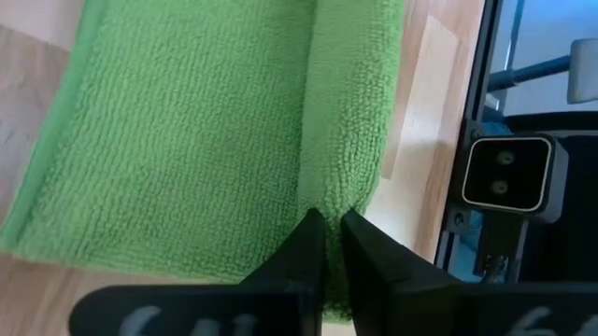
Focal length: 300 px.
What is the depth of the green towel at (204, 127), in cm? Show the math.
True size ≈ 10.9 cm
Endpoints: (55, 100), (381, 161)
Size in the image = √((381 − 55)² + (161 − 100)²) = 332 px
Depth = focal length × true size / size in the image = 300 × 10.9 / 332 = 9.8 cm
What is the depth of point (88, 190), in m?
0.096
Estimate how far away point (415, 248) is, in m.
0.185
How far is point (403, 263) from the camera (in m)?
0.065
